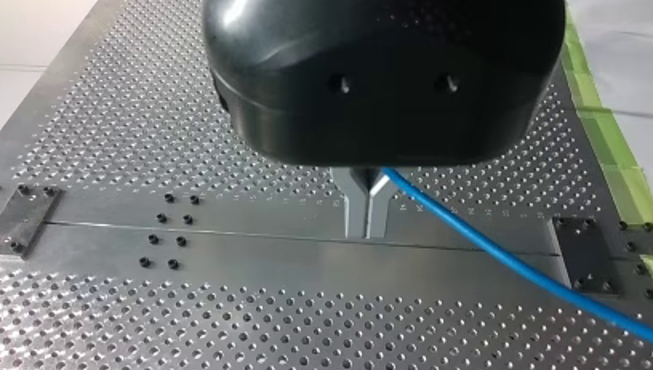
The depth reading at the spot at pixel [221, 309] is 48.0 centimetres.
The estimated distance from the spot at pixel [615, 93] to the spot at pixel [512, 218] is 32.5 centimetres.
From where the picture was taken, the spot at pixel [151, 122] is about 67.1 centimetres away.
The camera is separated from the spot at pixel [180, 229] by 54.6 centimetres.
